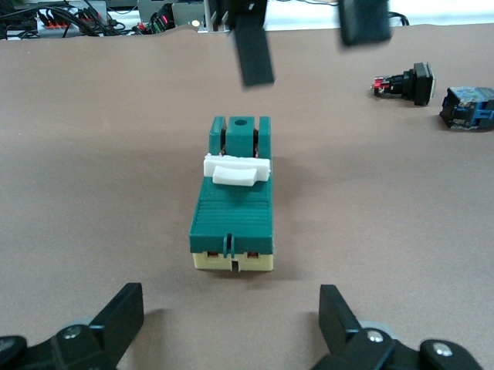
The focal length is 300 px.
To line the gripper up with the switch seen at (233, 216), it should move 2 millimetres to the right and 47 millimetres up.
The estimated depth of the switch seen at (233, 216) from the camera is 163 millimetres.
